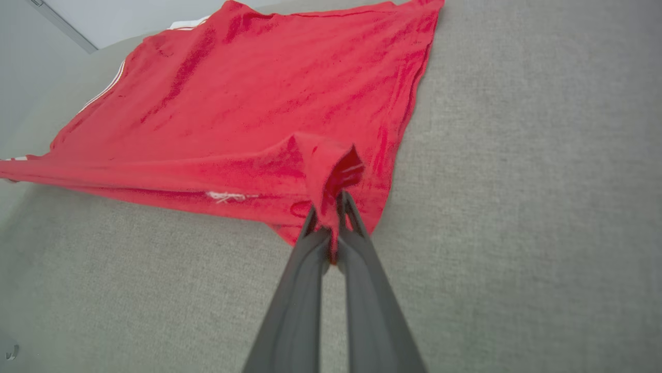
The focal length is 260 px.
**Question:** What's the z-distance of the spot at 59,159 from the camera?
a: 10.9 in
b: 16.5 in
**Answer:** a

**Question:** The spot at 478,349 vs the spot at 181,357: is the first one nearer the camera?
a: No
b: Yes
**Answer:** b

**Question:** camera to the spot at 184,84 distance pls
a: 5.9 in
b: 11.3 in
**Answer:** b

